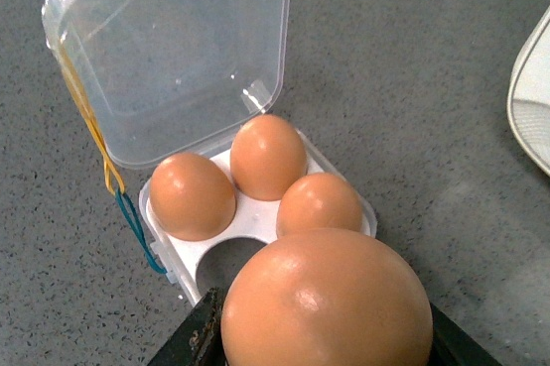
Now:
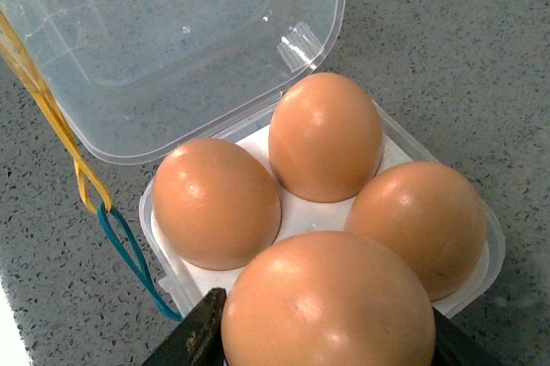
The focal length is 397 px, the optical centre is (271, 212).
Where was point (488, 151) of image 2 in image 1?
[392, 175]
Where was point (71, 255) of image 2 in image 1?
[82, 236]
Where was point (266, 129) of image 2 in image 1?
[229, 151]
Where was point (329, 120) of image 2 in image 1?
[269, 147]
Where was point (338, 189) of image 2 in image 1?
[274, 191]
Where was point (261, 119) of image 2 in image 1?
[227, 144]
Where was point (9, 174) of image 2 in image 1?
[35, 176]
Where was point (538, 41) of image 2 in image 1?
[436, 99]
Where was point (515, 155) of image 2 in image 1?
[410, 178]
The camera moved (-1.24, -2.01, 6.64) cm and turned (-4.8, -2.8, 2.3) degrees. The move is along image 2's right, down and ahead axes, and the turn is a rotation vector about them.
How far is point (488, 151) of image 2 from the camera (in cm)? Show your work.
In image 1: (392, 175)
Lens distortion: small
Corrected for the turn = (392, 175) rotated by (4.8, 2.8, -2.3) degrees = (413, 135)
Disparity in x = 413 - 488 = -75 px
Pixels from centre = 413 - 271 = 142 px
Depth = (focal length · move right - pixels from centre · move ahead) / disparity = (397 · (-1.24) - 142 · 6.64) / (-75) = (-492.28 - 942.88) / (-75) = -1435.16 / (-75) = 19.1 cm
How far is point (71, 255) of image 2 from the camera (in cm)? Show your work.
In image 1: (82, 236)
Lens distortion: small
Corrected for the turn = (82, 236) rotated by (4.8, 2.8, -2.3) degrees = (106, 210)
Disparity in y = 210 - 255 = -45 px
Pixels from centre = 210 - 212 = -2 px
Depth = (focal length · move down - pixels from centre · move ahead) / disparity = (397 · (-2.01) - (-2) · 6.64) / (-45) = (-797.97 - (-13.28)) / (-45) = -784.69 / (-45) = 17.4 cm
